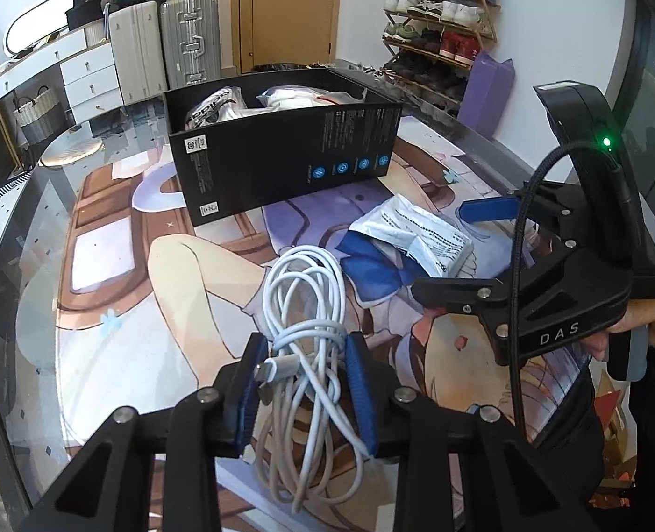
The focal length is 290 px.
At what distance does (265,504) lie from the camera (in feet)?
0.303

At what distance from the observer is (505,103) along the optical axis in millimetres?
1138

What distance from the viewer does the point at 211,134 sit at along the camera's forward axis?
0.148 m

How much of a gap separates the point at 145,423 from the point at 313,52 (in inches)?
108.87

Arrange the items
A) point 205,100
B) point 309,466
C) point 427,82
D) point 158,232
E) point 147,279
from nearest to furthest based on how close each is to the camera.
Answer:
1. point 309,466
2. point 147,279
3. point 158,232
4. point 205,100
5. point 427,82

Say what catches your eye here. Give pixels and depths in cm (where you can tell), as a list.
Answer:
- purple mat roll [487, 91]: 102.5 cm
- black cardboard box [286, 161]: 19.1 cm
- printed anime mat [123, 292]: 15.0 cm
- shoe rack [440, 31]
- pouch [417, 236]: 19.0 cm
- coiled white cable [305, 311]

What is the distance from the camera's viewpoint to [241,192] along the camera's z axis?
7.53 inches

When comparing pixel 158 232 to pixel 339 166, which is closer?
pixel 158 232

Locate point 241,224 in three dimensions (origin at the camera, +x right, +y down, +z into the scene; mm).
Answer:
(-61, -30, 197)

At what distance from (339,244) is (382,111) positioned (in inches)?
4.40

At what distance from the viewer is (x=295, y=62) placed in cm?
203.9

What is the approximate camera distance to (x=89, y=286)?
0.147 meters

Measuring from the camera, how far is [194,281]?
163 millimetres

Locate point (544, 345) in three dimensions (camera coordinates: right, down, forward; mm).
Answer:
(95, 34, 95)

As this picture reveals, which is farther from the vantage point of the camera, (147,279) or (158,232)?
(158,232)

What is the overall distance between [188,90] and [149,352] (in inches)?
8.76

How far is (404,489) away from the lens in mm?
48

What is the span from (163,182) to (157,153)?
0.223 ft
